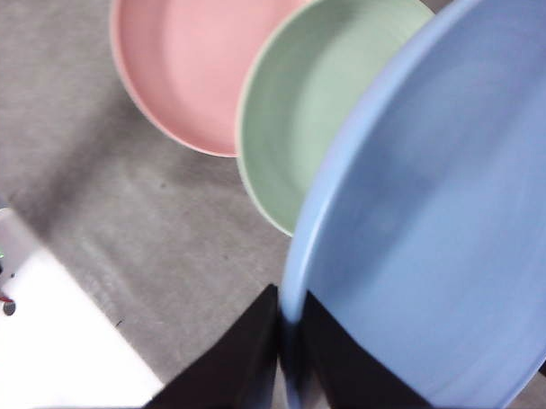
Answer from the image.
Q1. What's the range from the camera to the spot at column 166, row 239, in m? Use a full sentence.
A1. The range from the camera to the spot at column 166, row 239 is 0.45 meters.

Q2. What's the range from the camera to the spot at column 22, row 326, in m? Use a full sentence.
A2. The range from the camera to the spot at column 22, row 326 is 0.48 meters.

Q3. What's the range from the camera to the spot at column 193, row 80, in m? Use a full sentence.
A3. The range from the camera to the spot at column 193, row 80 is 0.37 meters.

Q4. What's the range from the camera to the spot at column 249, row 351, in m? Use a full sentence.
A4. The range from the camera to the spot at column 249, row 351 is 0.08 meters.

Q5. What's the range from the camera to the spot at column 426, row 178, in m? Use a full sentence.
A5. The range from the camera to the spot at column 426, row 178 is 0.14 meters.

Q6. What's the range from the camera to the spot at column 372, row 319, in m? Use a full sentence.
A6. The range from the camera to the spot at column 372, row 319 is 0.15 meters.

